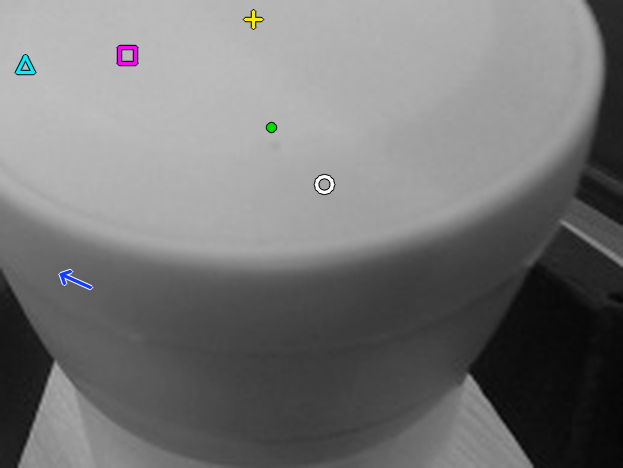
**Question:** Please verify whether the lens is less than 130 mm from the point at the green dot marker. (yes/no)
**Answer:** Yes.

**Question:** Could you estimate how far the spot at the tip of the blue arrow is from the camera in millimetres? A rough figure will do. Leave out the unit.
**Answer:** 51

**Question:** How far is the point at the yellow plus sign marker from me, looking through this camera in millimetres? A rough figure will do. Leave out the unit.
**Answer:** 63

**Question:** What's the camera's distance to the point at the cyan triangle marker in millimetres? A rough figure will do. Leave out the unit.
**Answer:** 58

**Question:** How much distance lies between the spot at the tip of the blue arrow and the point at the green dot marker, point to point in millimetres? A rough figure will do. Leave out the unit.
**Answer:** 21

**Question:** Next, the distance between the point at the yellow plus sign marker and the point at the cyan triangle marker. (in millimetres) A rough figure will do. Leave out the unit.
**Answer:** 23

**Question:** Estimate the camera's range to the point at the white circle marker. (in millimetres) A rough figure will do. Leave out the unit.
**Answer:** 52

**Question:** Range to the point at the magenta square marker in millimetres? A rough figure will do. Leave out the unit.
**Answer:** 59

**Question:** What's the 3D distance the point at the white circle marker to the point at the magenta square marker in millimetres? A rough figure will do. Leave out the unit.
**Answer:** 24

